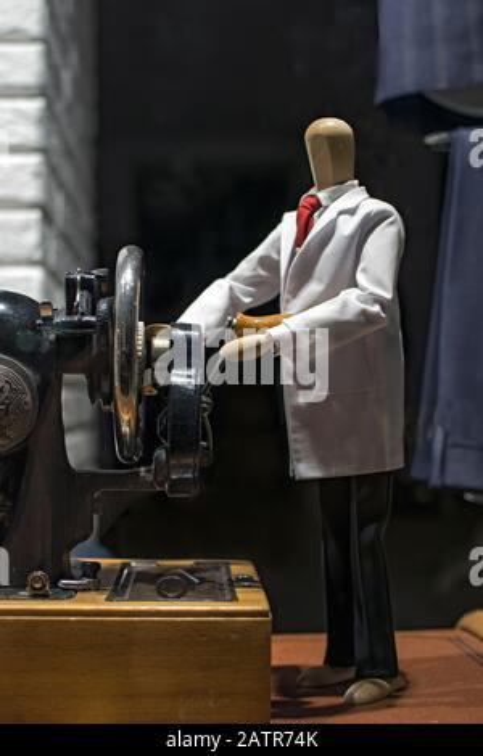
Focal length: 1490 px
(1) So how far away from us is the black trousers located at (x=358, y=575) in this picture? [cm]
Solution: 102.9 cm
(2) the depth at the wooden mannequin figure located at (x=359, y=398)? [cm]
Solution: 101.7 cm
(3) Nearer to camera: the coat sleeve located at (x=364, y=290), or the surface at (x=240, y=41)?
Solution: The coat sleeve located at (x=364, y=290)
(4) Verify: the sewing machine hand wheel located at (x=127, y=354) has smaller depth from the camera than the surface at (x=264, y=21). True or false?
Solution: True
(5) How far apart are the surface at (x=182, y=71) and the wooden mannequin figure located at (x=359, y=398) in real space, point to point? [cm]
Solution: 32.1 cm
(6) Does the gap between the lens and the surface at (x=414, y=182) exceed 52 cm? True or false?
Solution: True
